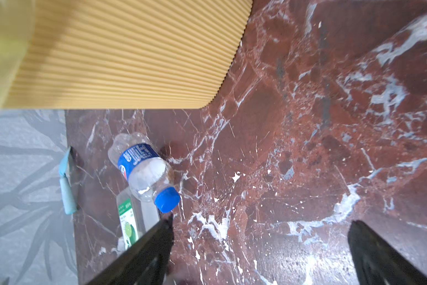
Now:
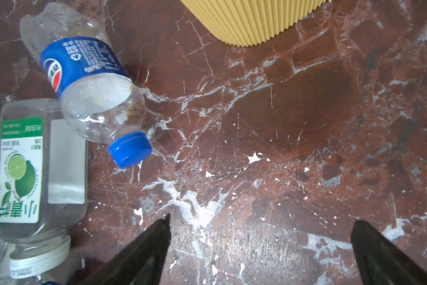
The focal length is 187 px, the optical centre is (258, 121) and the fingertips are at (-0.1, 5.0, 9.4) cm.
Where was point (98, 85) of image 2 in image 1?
[141, 170]
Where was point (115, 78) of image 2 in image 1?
[149, 161]
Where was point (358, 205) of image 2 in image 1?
[314, 185]
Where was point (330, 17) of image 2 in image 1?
[245, 55]
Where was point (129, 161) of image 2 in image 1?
[167, 206]
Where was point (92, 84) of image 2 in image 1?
[138, 170]
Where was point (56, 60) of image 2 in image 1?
[122, 165]
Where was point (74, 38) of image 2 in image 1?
[127, 149]
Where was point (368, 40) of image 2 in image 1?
[273, 55]
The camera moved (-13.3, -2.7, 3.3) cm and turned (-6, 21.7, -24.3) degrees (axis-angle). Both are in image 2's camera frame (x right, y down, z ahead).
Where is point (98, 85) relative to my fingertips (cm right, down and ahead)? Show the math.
Match in image 1: (141, 170)
Lens distortion: small
Corrected for the turn = (141, 170) rotated by (6, -21.7, 24.3) degrees = (-5, 73)
Disparity in x = -5 - 98 = -103 px
Pixels from centre = -5 - 258 = -263 px
Depth = (focal length * move right - pixels from centre * move ahead) / disparity = (187 * (-13.3) - (-263) * 3.3) / (-103) = (-2487.1 - (-867.9)) / (-103) = -1619.2 / (-103) = 15.7 cm
Right of the camera ~ -13.4 cm
Down from the camera ~ -2.8 cm
From the fingertips = (right, down, depth) - fingertips = (-13.4, -2.8, 15.7) - (-0.1, 5.0, 9.4) = (-13.3, -7.8, 6.3) cm
Between the fingers? no
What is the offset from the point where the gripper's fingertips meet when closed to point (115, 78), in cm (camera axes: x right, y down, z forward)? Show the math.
Match in image 1: (149, 161)
Lens distortion: small
Corrected for the turn = (149, 161) rotated by (6, -21.7, 24.3) degrees = (16, 67)
Disparity in x = 16 - 115 = -99 px
Pixels from centre = 16 - 258 = -242 px
Depth = (focal length * move right - pixels from centre * move ahead) / disparity = (187 * (-13.3) - (-242) * 3.3) / (-99) = (-2487.1 - (-798.6)) / (-99) = -1688.5 / (-99) = 17.1 cm
Right of the camera ~ -13.0 cm
Down from the camera ~ -3.8 cm
From the fingertips = (right, down, depth) - fingertips = (-13.0, -3.8, 17.1) - (-0.1, 5.0, 9.4) = (-12.9, -8.8, 7.7) cm
Between the fingers? no
